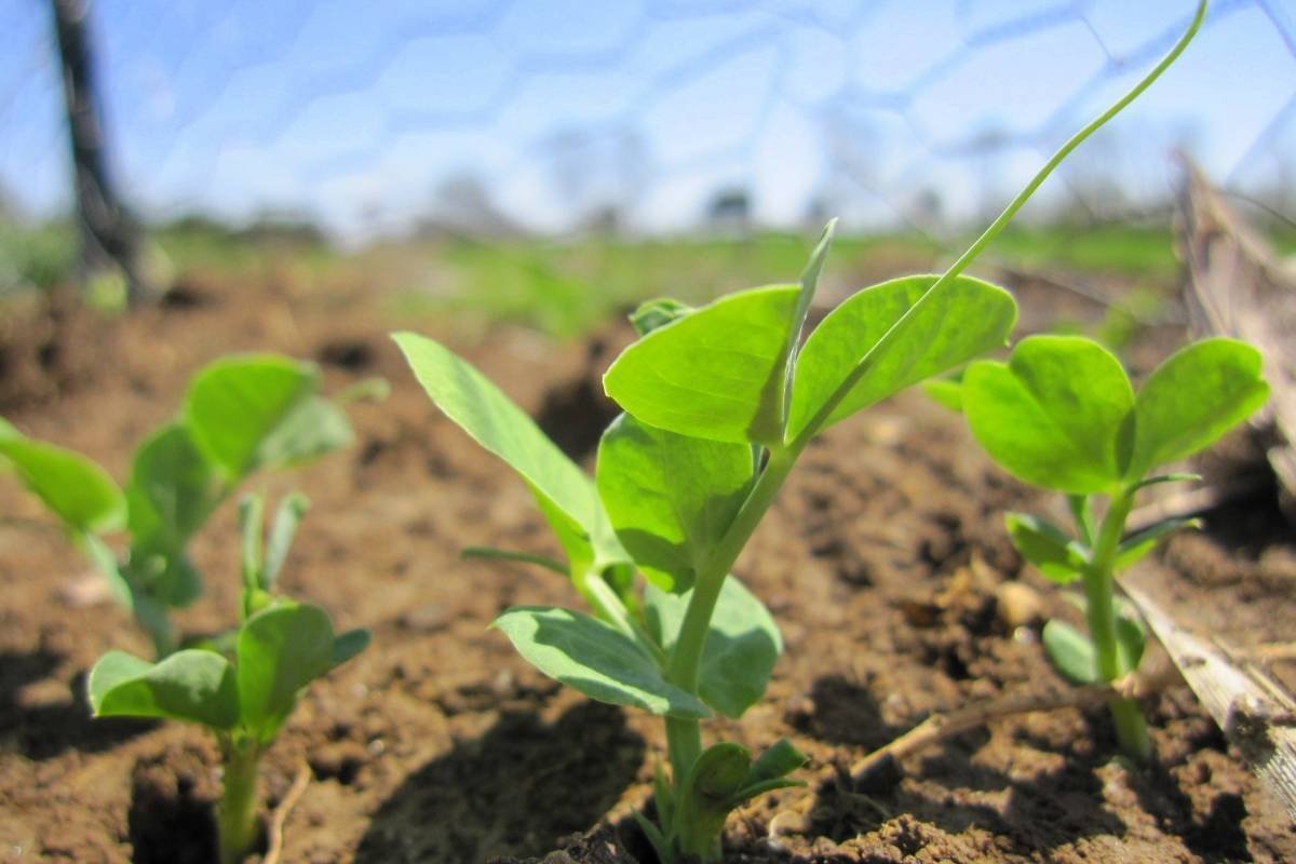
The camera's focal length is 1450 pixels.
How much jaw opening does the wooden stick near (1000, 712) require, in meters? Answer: approx. 0.003 meters
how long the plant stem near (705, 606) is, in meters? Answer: approx. 0.051 meters
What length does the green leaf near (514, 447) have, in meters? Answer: approx. 0.040 meters
